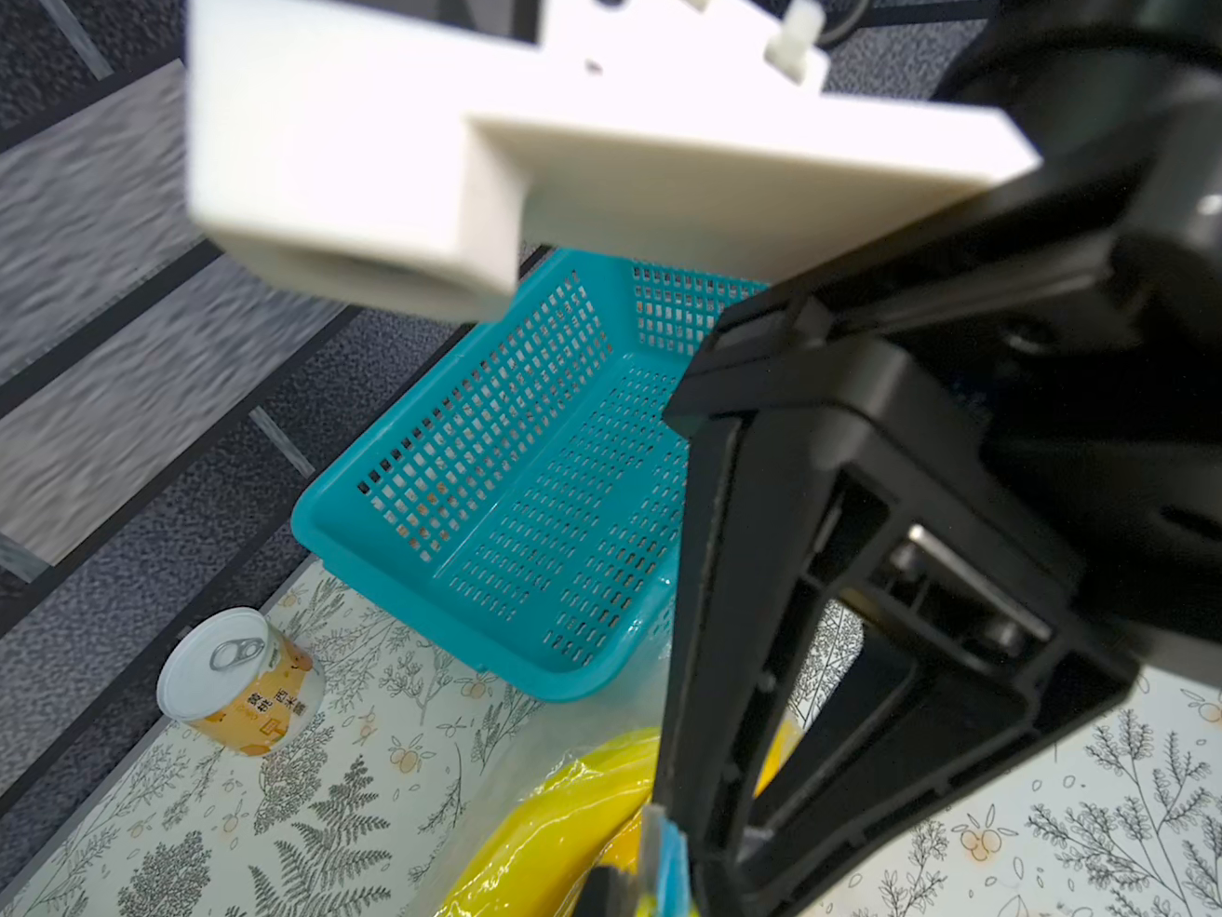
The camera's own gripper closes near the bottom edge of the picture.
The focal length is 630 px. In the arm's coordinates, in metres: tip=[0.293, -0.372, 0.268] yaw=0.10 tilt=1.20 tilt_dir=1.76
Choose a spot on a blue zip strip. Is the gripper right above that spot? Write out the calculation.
Blue zip strip: pixel (673, 872)
Spot straight below the gripper: (646, 892)
Error right in the image ≈ 0.007 m
Error up in the image ≈ -0.001 m
Image right, in the arm's axes = (cos(yaw), sin(yaw)) = (cos(0.10), sin(0.10)) = (0.995, 0.100)
Image up, in the arm's axes = (-sin(yaw), cos(yaw)) = (-0.100, 0.995)
Move = error right × image right + error up × image up = 0.007 × (0.995, 0.100) + (-0.001) × (-0.100, 0.995) = (0.007, 0.000) m
Goal = tip + move = (0.293, -0.372) + (0.007, 0.000) = (0.300, -0.372) m
Length of the move = √(0.007² + 0.000²) = 0.007 m
Lined up (within 0.02 m)? 0.007 < 0.02, so yes
